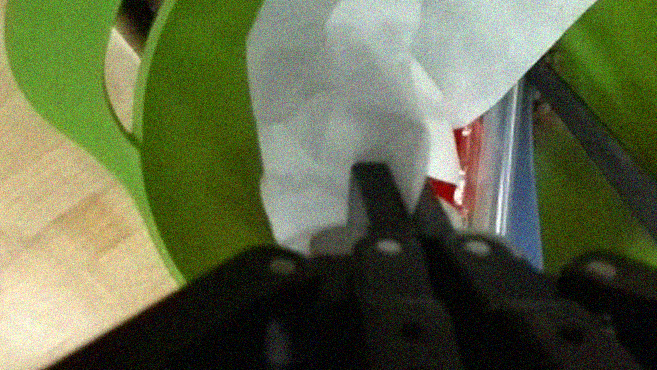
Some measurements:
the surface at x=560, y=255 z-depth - 11.4 in
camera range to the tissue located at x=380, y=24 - 6.7 in
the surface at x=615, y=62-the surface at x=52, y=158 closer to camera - The surface at x=615, y=62
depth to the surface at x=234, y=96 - 11.3 in
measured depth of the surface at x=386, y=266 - 4.9 in
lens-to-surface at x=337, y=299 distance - 4.9 in
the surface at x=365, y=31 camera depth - 6.6 in
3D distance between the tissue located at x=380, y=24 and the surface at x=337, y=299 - 2.8 in
